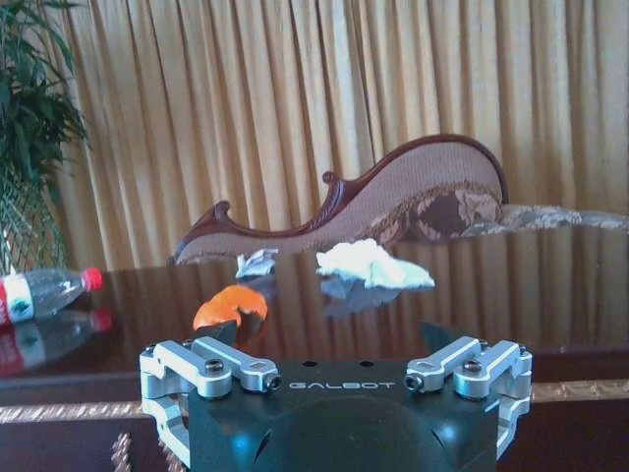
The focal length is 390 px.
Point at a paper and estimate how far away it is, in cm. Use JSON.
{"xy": [361, 260], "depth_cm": 49.7}
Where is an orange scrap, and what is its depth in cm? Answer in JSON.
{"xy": [234, 300], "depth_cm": 38.6}
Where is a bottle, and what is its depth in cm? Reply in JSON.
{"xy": [35, 294], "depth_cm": 49.3}
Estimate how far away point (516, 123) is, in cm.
224.5
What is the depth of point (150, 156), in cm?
251.7
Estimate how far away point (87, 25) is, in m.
2.42
